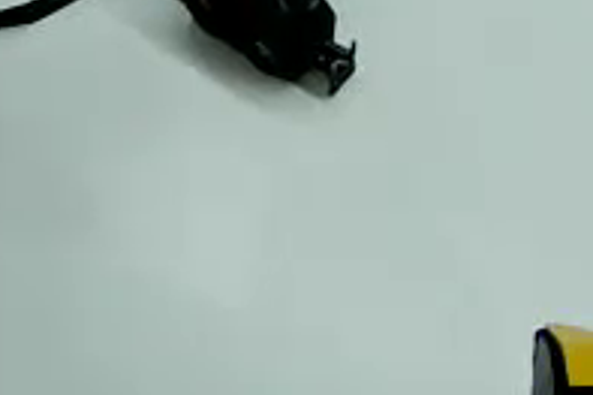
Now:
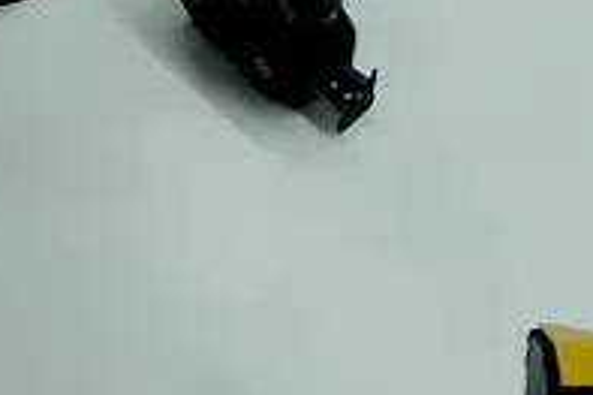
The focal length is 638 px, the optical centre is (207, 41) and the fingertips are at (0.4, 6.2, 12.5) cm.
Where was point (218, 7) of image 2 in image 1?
[222, 3]
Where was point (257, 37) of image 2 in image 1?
[256, 25]
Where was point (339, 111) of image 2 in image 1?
[328, 78]
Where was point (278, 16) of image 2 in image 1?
[274, 6]
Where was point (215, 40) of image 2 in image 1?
[218, 34]
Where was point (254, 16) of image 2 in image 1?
[254, 6]
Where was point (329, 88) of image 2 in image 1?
[318, 61]
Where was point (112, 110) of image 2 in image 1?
[126, 107]
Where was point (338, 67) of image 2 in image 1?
[323, 43]
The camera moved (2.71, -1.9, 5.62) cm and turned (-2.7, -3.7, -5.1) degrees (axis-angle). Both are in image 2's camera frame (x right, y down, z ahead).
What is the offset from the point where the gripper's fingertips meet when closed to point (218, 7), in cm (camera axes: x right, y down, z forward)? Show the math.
Match in image 1: (222, 3)
Lens distortion: small
Without the rotation = (222, 3) rotated by (2.7, 3.7, 5.1) degrees = (268, -24)
Parallax in x = 268 - 218 = 50 px
Pixels from centre = 268 - 207 = 61 px
Depth = (focal length · move right - pixels from centre · move ahead) / parallax = (638 · 2.71 - 61 · 5.62) / 50 = (1728.98 - 342.82) / 50 = 1386.16 / 50 = 27.7 cm
Right of the camera = (x - centre x) · depth / focal length = (218 - 207) · 27.7 / 638 = 0.5 cm
Down from the camera = (y - centre y) · depth / focal length = (7 - 41) · 27.7 / 638 = -1.5 cm
Offset = (right, down, depth) - fingertips = (0.5, -1.5, 27.7) - (0.4, 6.2, 12.5) = (0.1, -7.7, 15.2) cm
Would closing now pinch that exact spot? no
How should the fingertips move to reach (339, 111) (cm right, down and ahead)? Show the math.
Match in image 1: (328, 78)
Lens distortion: small
Without the rotation = (328, 78) rotated by (2.7, 3.7, 5.1) degrees = (368, 61)
Parallax in y = 61 - 111 = -50 px
Pixels from centre = 61 - 41 = 20 px
Depth = (focal length · move down - pixels from centre · move ahead) / parallax = (638 · (-1.9) - 20 · 5.62) / (-50) = (-1212.2 - 112.4) / (-50) = -1324.6 / (-50) = 26.5 cm
Right of the camera ≈ 5.6 cm
Down from the camera ≈ 3.0 cm
Offset = (right, down, depth) - fingertips = (5.6, 3.0, 26.5) - (0.4, 6.2, 12.5) = (5.2, -3.2, 14.0) cm
Would closing now pinch that exact spot? no
